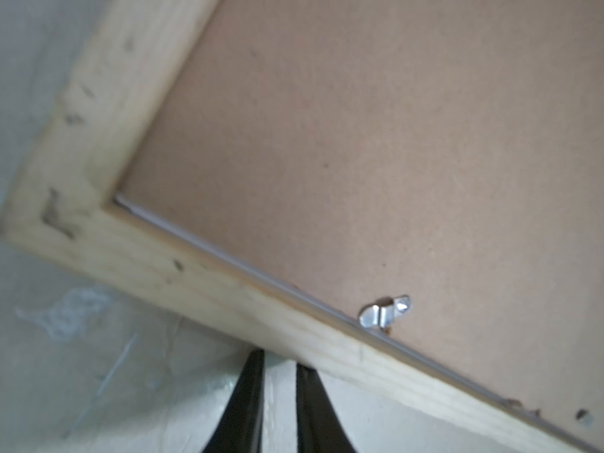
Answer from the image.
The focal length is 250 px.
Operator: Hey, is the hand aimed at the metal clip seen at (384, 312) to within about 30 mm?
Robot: no
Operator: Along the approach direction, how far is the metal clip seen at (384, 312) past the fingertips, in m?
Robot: 0.012 m
